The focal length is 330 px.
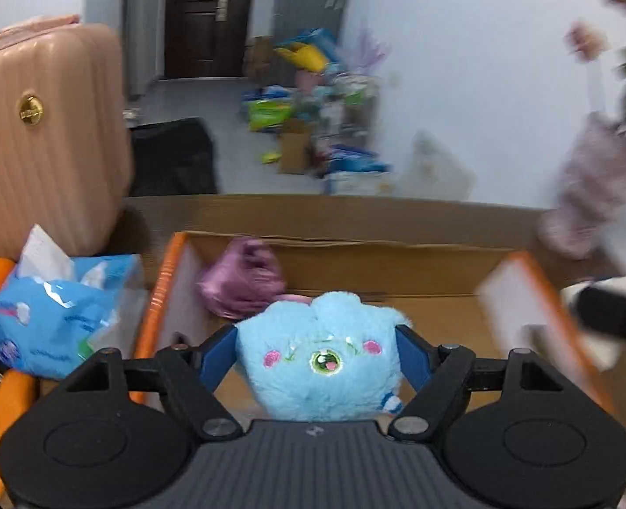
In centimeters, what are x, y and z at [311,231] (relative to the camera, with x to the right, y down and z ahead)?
(-0.2, -2.7, 38.7)

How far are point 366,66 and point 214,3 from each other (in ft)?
9.484

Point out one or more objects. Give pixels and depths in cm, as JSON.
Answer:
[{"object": "cardboard box", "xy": [428, 265], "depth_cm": 30.1}, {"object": "blue tissue pack", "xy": [57, 318], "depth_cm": 17.5}, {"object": "plush toy", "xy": [321, 364], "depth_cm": 12.3}]

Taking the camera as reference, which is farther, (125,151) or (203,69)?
(203,69)

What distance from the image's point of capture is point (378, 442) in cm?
5.5

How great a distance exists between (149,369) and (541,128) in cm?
99.2

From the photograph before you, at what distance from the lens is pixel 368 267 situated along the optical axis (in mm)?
293

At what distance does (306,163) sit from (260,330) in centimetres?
196.5

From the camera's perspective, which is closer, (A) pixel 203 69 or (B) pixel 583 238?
(B) pixel 583 238

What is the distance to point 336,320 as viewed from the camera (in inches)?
5.53

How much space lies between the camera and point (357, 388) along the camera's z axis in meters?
0.119

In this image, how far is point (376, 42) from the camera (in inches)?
65.53

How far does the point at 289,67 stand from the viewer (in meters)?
2.409

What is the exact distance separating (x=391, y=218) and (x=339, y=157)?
4.527 ft

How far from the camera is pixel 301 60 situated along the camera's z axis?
2.102 m

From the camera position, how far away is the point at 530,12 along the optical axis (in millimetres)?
609

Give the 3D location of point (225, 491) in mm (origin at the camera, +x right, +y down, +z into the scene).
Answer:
(-14, 38, 41)

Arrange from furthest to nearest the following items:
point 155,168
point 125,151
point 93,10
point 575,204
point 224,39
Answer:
point 224,39 > point 93,10 > point 155,168 > point 575,204 > point 125,151
